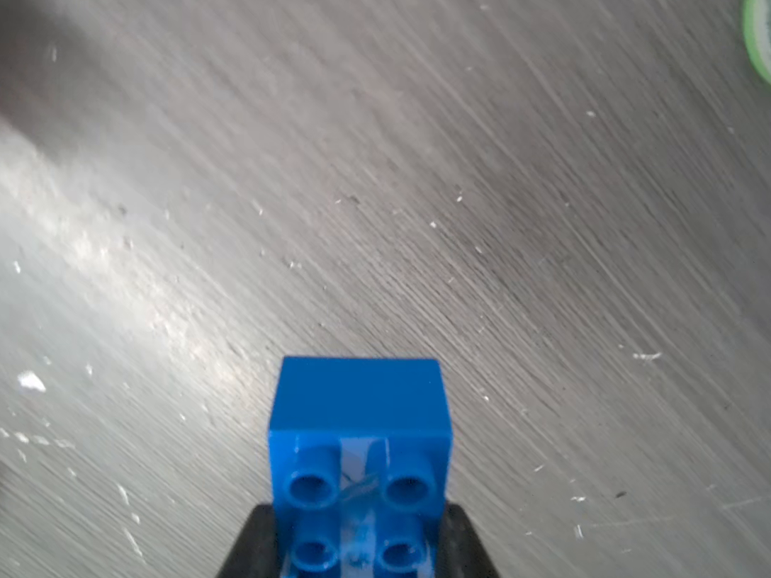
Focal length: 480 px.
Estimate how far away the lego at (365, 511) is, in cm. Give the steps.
Physical size ≈ 3.1 cm
Edge pixels: (275, 510), (442, 513)
Size in the image = √((442 - 275)² + (513 - 510)²) = 167 px
Depth = focal length × physical size / size in the image = 480 × 3.1 / 167 = 8.9 cm
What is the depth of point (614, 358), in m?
0.20
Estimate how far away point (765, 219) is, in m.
0.19
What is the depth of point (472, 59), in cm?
17.8
